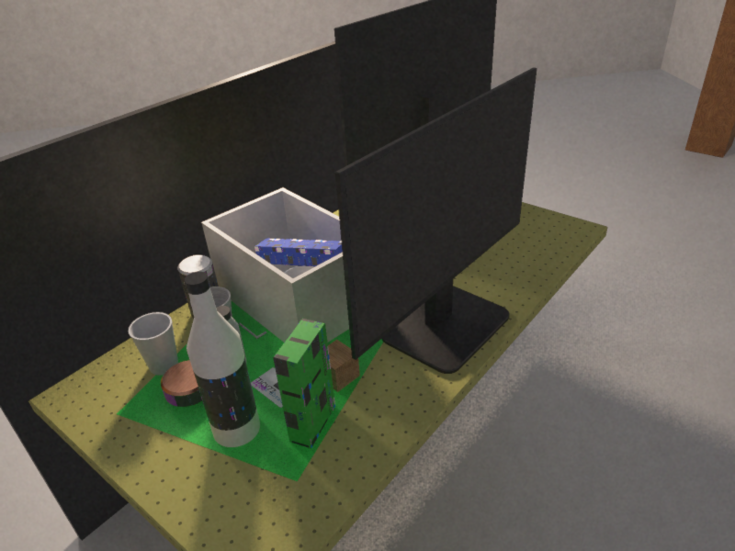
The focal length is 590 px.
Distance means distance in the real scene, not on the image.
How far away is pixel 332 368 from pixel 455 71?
0.86 meters

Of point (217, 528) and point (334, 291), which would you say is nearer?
point (217, 528)

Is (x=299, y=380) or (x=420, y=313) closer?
(x=299, y=380)

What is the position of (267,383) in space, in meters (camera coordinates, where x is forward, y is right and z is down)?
(1.035, -0.175, 0.190)

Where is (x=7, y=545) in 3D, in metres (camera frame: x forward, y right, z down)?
(1.541, -0.942, 0.708)

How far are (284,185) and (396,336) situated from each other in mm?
753

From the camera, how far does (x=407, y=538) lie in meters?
1.50

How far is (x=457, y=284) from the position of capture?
1.25 metres

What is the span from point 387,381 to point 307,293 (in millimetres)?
207

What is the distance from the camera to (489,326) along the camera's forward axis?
3.655 feet

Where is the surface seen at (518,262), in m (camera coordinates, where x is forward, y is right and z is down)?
(1.301, 0.334, -0.029)

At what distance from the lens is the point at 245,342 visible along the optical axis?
3.703ft

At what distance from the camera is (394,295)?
936mm

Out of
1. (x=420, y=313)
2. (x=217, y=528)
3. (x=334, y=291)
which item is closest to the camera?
(x=217, y=528)

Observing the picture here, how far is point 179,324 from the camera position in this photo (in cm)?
118.3

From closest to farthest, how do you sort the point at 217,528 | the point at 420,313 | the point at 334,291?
the point at 217,528, the point at 334,291, the point at 420,313

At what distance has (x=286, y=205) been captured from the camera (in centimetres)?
128.3

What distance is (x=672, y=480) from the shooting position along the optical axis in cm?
159.6

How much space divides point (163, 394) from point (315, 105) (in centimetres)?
98.5

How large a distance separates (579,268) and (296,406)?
1.84 meters

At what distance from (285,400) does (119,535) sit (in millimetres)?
995

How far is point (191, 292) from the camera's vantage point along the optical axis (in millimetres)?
779
